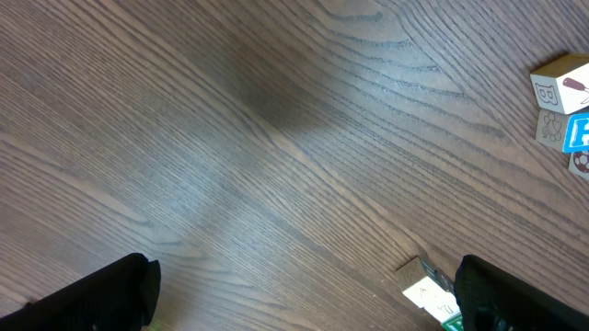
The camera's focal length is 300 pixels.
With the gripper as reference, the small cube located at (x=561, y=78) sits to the right.
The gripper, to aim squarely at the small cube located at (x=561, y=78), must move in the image up.
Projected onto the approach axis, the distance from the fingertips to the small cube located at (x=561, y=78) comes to 0.142 metres.
